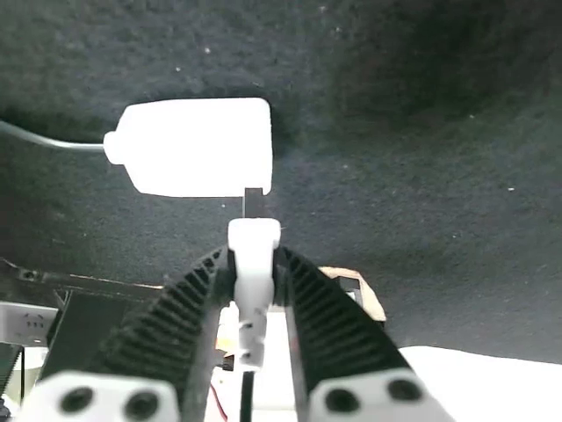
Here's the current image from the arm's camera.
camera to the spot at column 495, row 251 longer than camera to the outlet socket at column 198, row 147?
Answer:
Yep.
